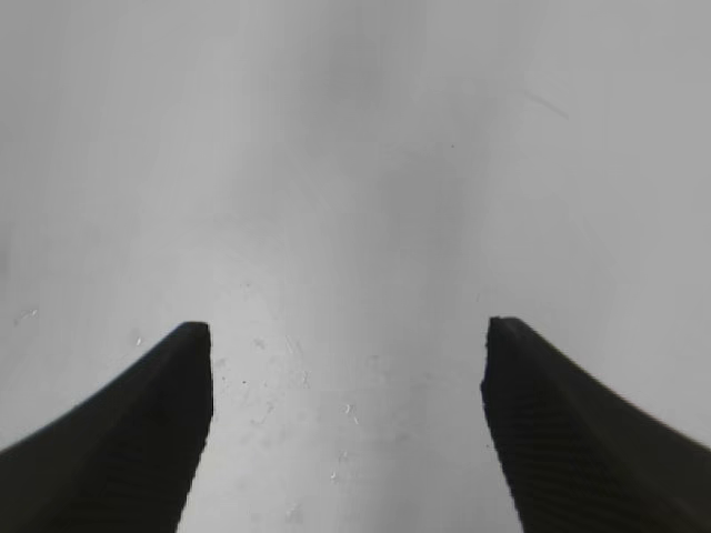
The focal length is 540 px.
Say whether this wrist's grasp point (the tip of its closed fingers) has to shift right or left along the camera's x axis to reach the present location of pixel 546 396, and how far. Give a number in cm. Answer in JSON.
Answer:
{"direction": "right", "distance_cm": 3.2}

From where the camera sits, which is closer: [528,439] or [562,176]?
[528,439]

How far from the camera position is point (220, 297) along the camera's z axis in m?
0.31

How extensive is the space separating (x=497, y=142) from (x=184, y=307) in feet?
0.67

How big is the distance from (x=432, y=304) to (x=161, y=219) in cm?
16.3

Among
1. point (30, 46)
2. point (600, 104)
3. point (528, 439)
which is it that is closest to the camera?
point (528, 439)

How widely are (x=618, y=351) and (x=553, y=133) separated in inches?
5.50

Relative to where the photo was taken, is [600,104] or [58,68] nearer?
[58,68]

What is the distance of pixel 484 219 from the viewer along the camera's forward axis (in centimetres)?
32.4

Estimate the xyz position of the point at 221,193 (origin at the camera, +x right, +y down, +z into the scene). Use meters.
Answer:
(-0.077, -0.030, 0.307)

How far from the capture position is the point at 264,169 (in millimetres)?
308

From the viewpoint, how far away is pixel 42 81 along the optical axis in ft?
0.96

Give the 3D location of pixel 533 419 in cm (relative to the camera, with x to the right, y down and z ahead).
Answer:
(3.1, 3.0, 9.6)

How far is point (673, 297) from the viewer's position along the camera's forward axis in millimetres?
340

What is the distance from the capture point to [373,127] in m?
0.31

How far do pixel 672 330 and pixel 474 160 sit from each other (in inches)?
6.47

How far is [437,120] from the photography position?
31.6 cm

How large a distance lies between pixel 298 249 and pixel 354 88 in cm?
9.7

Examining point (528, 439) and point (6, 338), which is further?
point (6, 338)

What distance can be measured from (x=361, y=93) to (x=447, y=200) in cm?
7.9

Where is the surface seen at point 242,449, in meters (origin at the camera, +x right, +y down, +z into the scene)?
(-0.067, 0.119, 0.320)

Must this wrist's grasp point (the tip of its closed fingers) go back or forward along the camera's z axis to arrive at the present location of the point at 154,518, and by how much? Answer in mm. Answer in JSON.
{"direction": "back", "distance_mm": 31}

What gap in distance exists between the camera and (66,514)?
6.2 cm

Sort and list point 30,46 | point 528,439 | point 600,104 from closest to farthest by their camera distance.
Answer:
point 528,439, point 30,46, point 600,104

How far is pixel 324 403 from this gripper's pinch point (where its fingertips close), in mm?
214

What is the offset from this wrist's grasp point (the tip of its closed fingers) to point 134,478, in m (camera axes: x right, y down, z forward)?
(-0.032, 0.009, -0.039)

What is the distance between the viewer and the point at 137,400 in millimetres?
86
